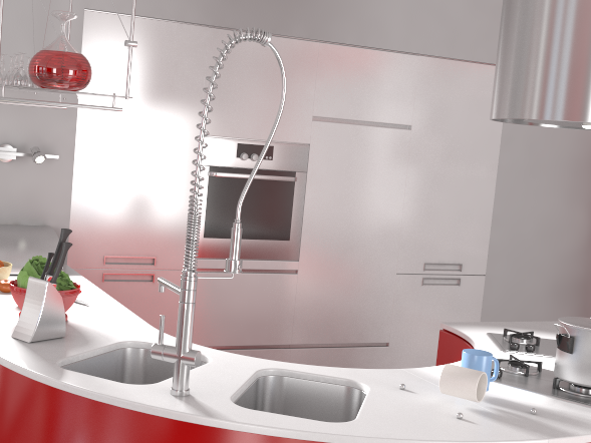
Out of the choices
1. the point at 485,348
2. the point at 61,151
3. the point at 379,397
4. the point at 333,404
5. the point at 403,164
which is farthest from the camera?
the point at 403,164

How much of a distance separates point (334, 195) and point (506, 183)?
3.63 ft

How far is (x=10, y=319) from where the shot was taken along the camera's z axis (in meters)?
2.81

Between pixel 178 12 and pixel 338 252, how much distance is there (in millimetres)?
1478

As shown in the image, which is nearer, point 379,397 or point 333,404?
point 379,397

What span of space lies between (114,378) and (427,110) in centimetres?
271

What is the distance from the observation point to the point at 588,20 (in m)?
2.57

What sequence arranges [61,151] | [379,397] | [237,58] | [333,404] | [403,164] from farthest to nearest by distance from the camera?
[403,164] → [237,58] → [61,151] → [333,404] → [379,397]

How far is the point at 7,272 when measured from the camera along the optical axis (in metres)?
3.30

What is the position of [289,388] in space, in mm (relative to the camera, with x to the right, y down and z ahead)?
(-18, 477, 2550)

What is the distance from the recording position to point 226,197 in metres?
4.33

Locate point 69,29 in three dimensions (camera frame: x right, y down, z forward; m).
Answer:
(-0.95, -0.81, 3.68)

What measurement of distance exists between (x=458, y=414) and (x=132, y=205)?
2.26 metres

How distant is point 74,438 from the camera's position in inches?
85.8

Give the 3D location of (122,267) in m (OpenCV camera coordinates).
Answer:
(-0.81, 0.21, 4.12)

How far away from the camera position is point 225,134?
428 cm

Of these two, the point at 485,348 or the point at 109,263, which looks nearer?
the point at 485,348

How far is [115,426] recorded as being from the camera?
2121 millimetres

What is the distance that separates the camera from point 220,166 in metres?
4.29

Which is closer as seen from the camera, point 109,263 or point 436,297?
point 109,263

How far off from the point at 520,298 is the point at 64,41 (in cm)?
329

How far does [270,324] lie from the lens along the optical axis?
4.52 meters

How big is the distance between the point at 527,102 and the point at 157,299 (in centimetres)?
216
